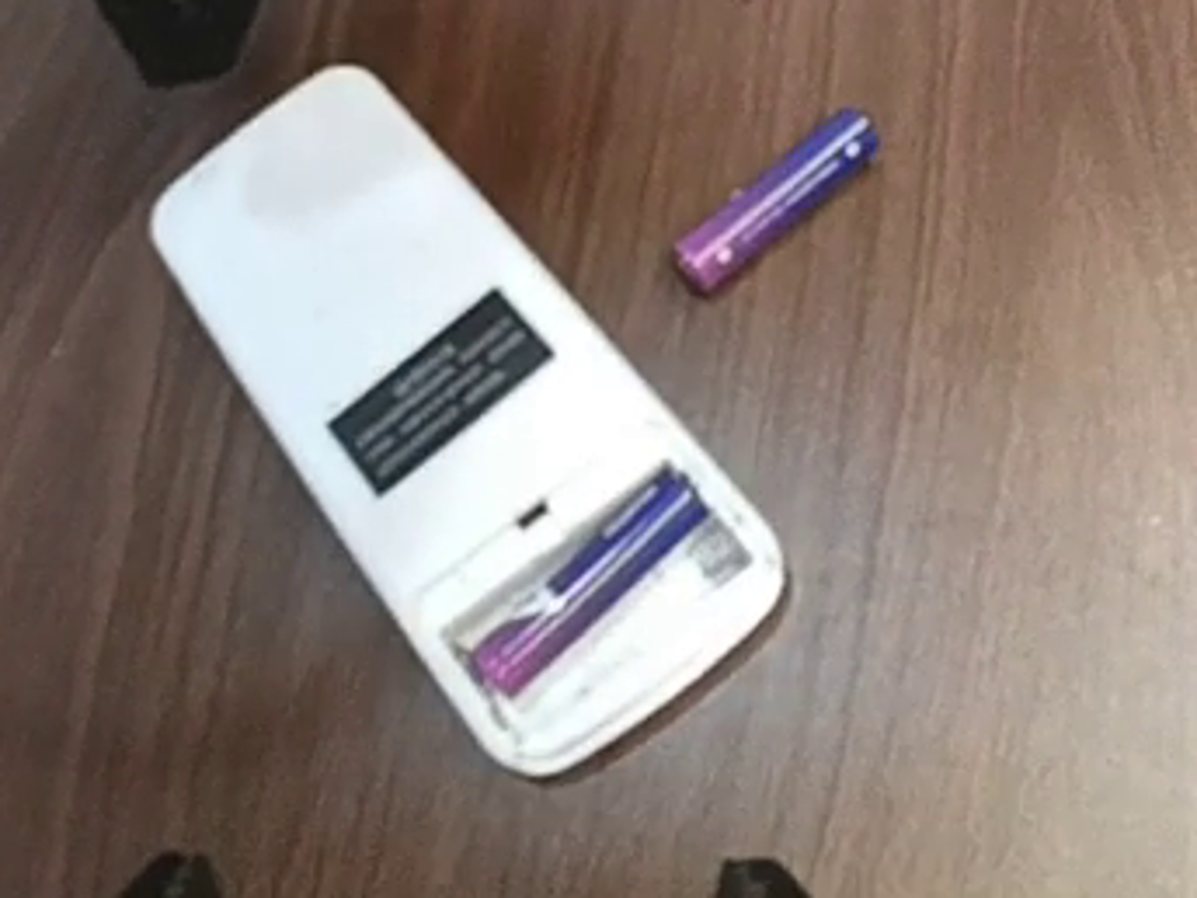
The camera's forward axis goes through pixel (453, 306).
### Provide the 3D position vector of the dark label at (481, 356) in the camera's frame, axes x right, y down, z forward, in m.
[0.005, 0.008, 0.190]

### Estimate the offset from the camera to the purple battery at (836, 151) in m, expressed along x right, y down, z forward.
[0.068, -0.027, 0.198]

